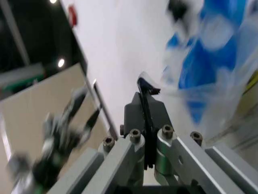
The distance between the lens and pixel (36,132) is 2.000 m.
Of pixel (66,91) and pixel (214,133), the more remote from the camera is pixel (66,91).
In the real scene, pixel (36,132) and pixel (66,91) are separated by 0.667 m, point to point.
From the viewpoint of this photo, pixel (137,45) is 0.563 m away.
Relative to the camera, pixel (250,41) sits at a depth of 0.250 m.
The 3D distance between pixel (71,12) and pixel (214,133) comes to 1.125 m.
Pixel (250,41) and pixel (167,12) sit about 0.228 m from each other.
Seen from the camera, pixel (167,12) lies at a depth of 0.409 m.
